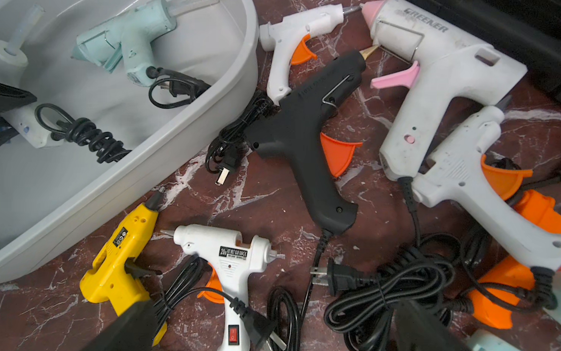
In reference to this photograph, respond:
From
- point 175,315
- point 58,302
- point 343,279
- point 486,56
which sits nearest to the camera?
point 343,279

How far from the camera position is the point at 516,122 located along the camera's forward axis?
0.248 m

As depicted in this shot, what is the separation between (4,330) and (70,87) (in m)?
0.318

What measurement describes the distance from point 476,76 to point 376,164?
11.0 centimetres

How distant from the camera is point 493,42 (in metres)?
0.242

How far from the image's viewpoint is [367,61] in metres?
0.296

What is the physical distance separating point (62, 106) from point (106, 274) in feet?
0.878

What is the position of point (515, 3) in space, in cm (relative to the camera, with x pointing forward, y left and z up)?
(24.2, -22.0, 15.0)

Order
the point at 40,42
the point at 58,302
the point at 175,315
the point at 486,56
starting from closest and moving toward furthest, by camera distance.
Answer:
the point at 486,56
the point at 175,315
the point at 58,302
the point at 40,42

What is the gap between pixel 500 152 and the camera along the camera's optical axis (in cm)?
24.5

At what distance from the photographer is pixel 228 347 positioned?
0.233 meters

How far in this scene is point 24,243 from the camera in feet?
0.726

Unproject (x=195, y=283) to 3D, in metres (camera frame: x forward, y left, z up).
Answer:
(0.261, 0.088, -0.102)

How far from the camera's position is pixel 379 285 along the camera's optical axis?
198 mm

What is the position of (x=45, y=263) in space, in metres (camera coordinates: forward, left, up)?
(0.297, 0.281, -0.097)

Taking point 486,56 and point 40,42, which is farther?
point 40,42

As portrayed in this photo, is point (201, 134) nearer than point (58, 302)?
Yes

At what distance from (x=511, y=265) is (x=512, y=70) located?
0.151 meters

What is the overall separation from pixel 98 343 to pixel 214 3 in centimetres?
39.2

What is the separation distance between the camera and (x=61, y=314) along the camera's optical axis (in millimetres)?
301

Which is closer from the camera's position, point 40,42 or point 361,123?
point 361,123

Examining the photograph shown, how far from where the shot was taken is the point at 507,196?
20.4 centimetres

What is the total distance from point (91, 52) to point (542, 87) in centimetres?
53.3
